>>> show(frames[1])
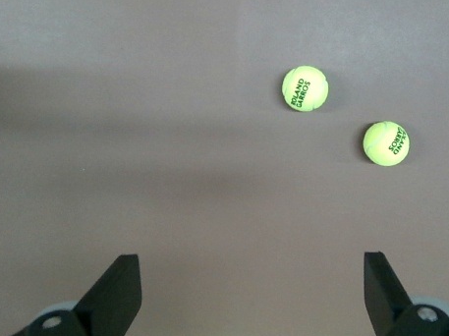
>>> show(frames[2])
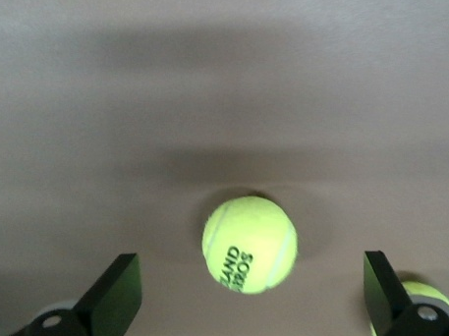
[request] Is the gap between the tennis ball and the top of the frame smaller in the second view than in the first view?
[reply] no
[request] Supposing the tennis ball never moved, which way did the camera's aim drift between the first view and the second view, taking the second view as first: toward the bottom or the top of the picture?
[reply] the bottom
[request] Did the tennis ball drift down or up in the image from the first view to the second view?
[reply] down
